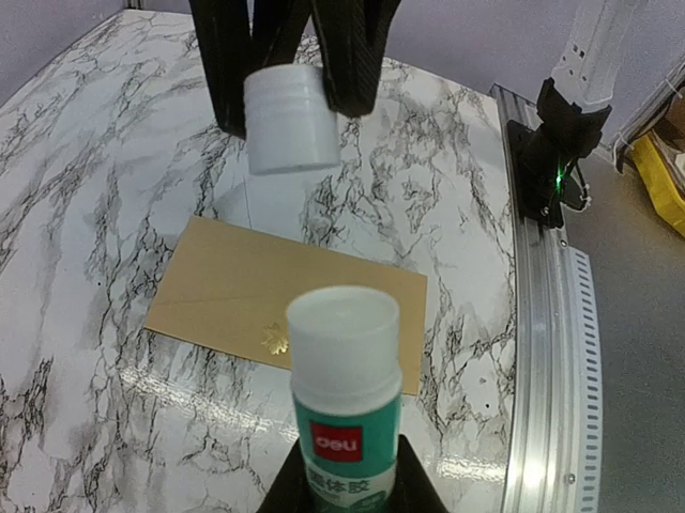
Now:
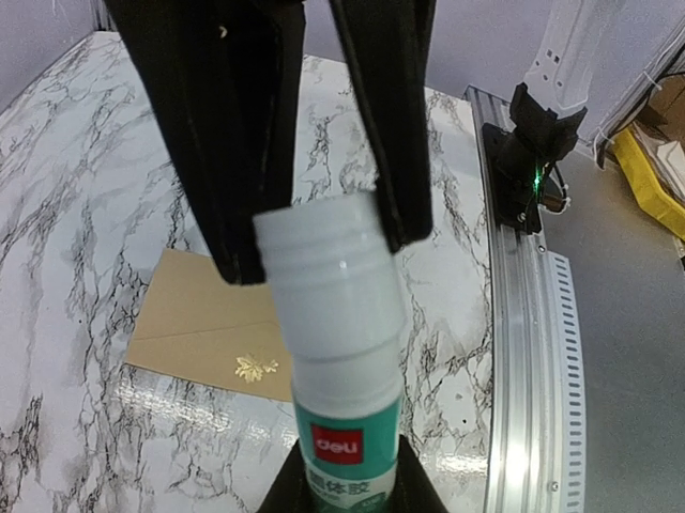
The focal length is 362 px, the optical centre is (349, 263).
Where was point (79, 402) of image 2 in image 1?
[92, 366]
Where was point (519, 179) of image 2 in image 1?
[543, 174]
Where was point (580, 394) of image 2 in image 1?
[598, 388]
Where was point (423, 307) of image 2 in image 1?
[449, 289]
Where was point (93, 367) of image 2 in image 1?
[110, 330]
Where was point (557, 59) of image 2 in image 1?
[582, 54]
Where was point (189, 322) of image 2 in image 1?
[214, 289]
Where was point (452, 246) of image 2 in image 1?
[478, 233]
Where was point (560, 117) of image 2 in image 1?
[584, 111]
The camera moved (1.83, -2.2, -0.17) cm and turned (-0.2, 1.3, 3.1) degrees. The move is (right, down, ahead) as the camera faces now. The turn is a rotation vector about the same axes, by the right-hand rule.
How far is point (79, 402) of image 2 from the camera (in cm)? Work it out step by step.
Same point in image 1: (92, 366)
Lens distortion: too large to triangulate
Depth ≈ 21.8 cm
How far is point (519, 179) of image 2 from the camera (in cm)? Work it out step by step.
Same point in image 1: (543, 174)
Lens distortion: too large to triangulate
Depth ≈ 42.9 cm
